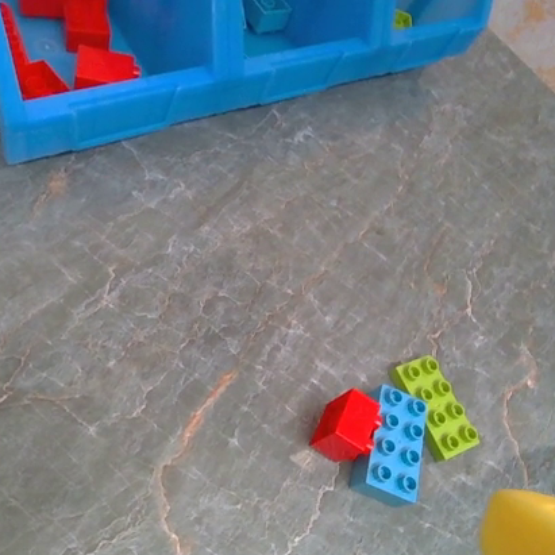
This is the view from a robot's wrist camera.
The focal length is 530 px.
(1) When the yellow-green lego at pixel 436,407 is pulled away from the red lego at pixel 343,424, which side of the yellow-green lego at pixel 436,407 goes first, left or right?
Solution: right
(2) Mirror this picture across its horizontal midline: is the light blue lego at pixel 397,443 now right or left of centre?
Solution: right
